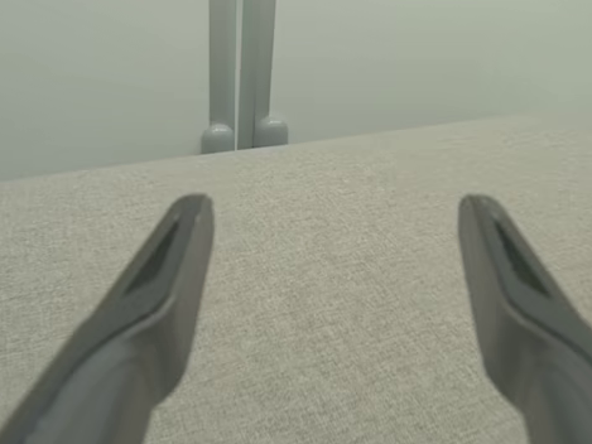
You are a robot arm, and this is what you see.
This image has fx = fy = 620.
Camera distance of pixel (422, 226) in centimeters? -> 33.4
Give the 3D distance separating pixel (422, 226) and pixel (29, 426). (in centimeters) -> 28.5
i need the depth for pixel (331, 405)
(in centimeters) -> 23.0
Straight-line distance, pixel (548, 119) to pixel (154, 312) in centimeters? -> 49.6
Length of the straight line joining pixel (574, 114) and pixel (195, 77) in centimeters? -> 39.3
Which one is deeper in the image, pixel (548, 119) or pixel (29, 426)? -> pixel (548, 119)
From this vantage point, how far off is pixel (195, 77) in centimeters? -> 68.0
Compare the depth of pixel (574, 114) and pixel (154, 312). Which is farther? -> pixel (574, 114)
